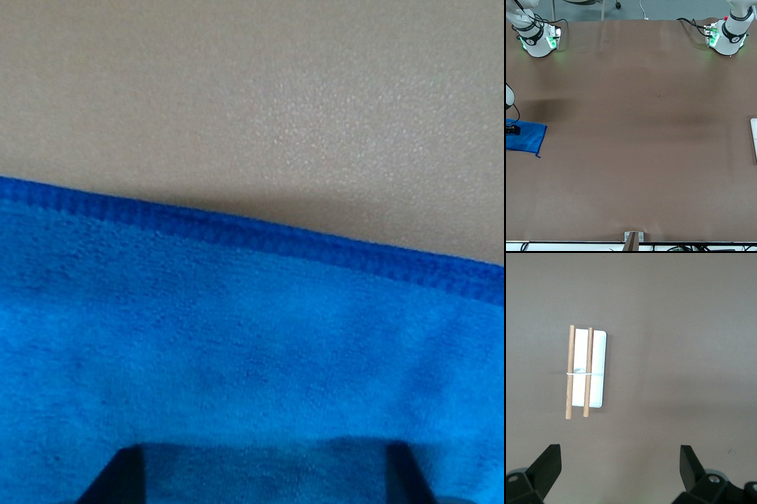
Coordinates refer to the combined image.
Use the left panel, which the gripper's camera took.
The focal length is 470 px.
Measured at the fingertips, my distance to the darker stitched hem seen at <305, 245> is 8.1 centimetres.
